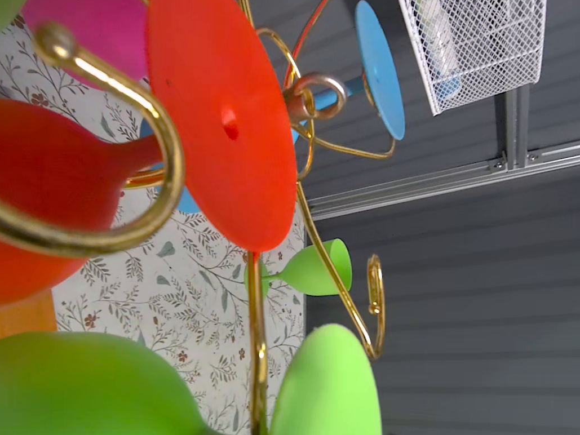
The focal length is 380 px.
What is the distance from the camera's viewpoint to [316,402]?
0.319ft

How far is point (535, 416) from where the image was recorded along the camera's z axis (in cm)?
61.0

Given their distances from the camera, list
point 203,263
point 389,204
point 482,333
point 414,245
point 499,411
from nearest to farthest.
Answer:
point 203,263 < point 499,411 < point 482,333 < point 414,245 < point 389,204

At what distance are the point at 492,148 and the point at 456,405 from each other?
1.517ft

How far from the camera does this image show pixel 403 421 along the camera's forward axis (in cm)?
70.6

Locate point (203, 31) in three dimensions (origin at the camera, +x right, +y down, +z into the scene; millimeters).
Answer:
(-22, -46, 104)

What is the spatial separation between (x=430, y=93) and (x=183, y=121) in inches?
14.77

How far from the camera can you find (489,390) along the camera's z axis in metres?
0.65

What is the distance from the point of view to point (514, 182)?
0.75 metres

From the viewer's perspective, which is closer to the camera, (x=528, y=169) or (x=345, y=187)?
(x=528, y=169)

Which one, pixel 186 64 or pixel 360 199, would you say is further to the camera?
pixel 360 199

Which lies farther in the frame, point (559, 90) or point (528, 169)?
point (528, 169)

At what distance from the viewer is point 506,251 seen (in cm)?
71.7

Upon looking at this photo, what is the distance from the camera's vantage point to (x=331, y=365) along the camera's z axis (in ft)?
0.35

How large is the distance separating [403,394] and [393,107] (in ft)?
2.11

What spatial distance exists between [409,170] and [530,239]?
0.26 meters

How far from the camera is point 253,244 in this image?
0.341 feet

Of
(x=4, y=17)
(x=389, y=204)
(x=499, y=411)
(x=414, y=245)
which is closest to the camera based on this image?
(x=4, y=17)

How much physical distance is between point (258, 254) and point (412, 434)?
0.73 meters

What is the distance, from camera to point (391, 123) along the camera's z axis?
22.7 cm

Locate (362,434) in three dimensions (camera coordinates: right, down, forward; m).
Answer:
(0.024, 0.066, 0.118)

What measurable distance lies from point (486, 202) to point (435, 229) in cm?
11.1

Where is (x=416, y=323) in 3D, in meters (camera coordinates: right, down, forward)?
(0.260, 0.204, 0.754)
